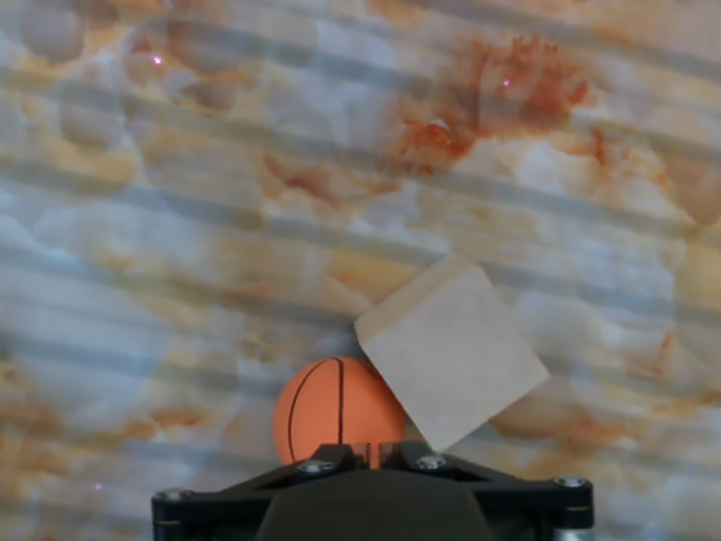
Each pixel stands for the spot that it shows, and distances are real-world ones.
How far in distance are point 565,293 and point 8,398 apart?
0.279 meters

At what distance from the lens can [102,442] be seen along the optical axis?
33.7cm

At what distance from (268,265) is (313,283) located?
0.078ft

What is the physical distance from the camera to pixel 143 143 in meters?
0.323

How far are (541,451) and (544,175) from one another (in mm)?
142

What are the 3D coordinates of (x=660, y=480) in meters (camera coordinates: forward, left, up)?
(0.354, -0.158, -0.111)

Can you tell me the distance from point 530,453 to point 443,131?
17.0 cm

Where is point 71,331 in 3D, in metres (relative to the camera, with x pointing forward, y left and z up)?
(0.330, 0.139, -0.029)

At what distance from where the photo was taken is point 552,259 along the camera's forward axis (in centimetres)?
34.0

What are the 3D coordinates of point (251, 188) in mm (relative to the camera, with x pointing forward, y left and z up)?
(328, 52, 39)

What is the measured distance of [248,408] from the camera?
1.112 feet

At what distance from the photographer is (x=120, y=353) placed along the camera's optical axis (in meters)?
0.333

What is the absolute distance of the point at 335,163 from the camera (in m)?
0.329

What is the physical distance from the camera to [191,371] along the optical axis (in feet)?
1.101

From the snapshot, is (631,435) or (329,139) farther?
(631,435)

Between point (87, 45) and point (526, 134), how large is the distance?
210mm

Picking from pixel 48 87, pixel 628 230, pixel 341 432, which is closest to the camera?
pixel 341 432

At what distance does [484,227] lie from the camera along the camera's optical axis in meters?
0.336

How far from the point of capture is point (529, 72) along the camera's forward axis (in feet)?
1.083

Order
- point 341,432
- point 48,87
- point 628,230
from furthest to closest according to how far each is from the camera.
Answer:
point 628,230 → point 48,87 → point 341,432

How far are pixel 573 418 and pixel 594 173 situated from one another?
126 mm

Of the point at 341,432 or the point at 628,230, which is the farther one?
the point at 628,230

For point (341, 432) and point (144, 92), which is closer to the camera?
point (341, 432)
